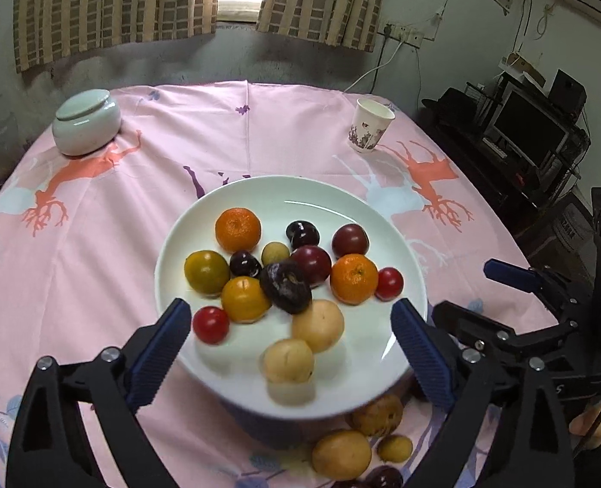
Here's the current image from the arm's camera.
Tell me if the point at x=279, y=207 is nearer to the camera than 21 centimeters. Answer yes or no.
No.

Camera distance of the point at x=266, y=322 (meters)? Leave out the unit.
0.226

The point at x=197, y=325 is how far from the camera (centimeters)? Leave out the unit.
18.4

